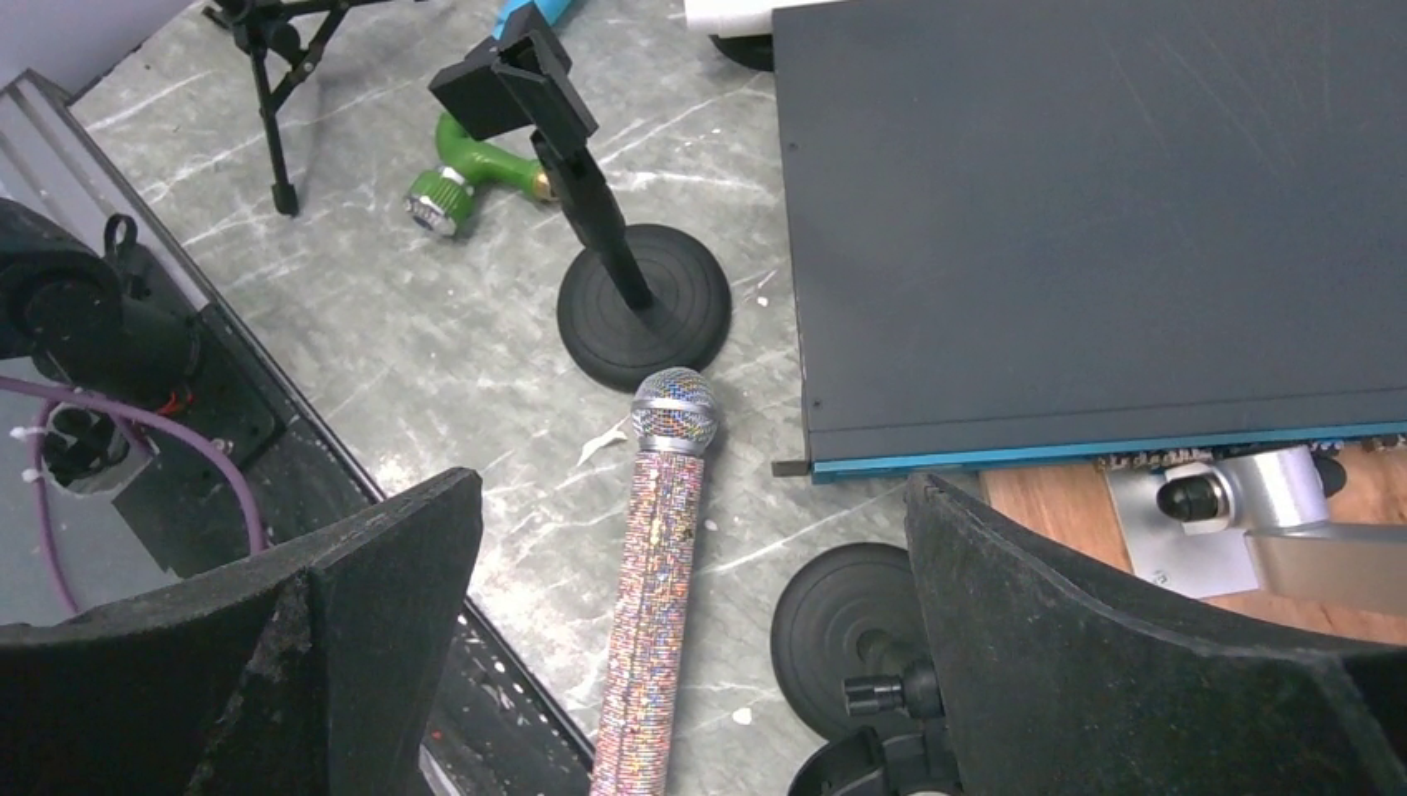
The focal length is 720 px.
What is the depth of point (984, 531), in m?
0.10
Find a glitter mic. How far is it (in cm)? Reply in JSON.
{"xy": [651, 564], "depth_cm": 38.4}
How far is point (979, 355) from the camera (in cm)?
37.1
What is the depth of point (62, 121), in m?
0.55
